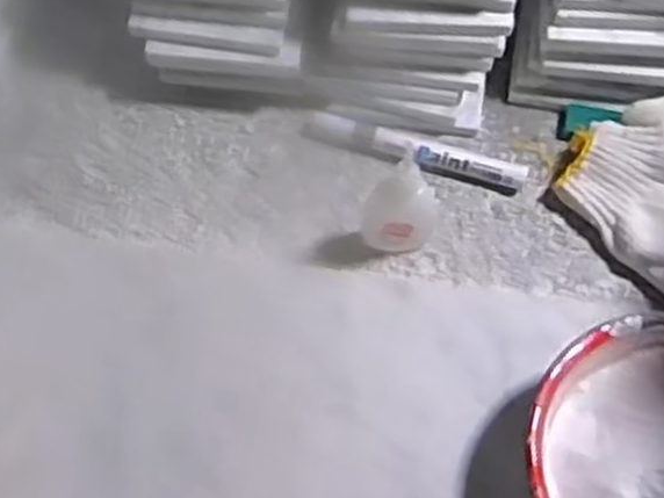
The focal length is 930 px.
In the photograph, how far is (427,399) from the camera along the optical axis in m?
0.54

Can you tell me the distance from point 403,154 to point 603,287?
0.488 ft

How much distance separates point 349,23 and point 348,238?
13.6 cm

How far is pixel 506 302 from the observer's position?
1.900ft

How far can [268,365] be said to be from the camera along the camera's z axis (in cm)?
55.0

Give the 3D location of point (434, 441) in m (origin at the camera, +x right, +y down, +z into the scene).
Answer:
(0.054, 0.107, 0.520)

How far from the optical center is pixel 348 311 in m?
0.57

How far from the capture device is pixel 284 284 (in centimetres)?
58.1

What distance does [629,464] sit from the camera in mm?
489

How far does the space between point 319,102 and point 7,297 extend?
245mm

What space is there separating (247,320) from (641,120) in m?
0.28

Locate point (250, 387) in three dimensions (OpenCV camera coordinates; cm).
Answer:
(-5.0, 8.1, 54.1)

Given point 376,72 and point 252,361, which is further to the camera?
point 376,72

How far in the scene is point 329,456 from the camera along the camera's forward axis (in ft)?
1.70

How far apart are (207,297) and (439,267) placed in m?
0.15

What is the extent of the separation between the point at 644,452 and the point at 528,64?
0.889ft

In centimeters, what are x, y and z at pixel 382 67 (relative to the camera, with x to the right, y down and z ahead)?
(3.0, -11.8, 61.3)

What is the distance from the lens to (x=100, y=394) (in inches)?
20.60

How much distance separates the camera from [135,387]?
1.743 feet
